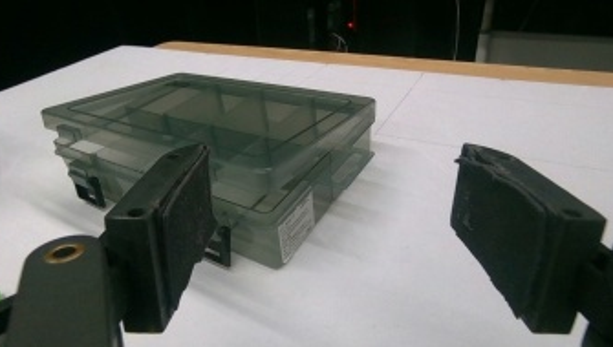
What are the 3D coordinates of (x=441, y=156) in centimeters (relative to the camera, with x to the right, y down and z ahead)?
(10.1, -1.3, 29.7)

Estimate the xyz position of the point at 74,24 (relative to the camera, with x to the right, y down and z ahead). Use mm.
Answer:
(-614, -394, 1022)

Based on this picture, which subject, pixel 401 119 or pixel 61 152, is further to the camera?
pixel 401 119

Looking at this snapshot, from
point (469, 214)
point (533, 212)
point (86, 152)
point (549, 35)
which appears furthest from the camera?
point (549, 35)

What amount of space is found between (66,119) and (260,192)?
15.7cm

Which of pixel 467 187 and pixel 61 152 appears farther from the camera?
pixel 61 152

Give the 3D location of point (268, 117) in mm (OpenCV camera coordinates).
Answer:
(-32, -46, 329)

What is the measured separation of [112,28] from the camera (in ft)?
3.671

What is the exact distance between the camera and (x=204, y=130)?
0.276 meters

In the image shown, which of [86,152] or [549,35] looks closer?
[86,152]

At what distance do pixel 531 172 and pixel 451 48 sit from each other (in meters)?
1.723

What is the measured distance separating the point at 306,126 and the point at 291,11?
1.395m

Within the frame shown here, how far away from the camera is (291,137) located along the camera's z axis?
0.261m

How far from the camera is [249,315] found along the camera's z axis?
0.641ft

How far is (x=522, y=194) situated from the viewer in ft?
0.253

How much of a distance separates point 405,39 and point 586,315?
1782 mm

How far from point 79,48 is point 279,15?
2.546 ft

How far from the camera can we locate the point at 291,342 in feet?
0.594

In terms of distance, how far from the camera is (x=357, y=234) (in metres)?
0.235

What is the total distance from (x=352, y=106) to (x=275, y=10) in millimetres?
1406

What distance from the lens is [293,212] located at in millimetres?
210

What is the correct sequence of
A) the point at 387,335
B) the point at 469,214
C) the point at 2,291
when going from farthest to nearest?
the point at 2,291 > the point at 387,335 > the point at 469,214

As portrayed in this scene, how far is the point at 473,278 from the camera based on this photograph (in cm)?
20.2
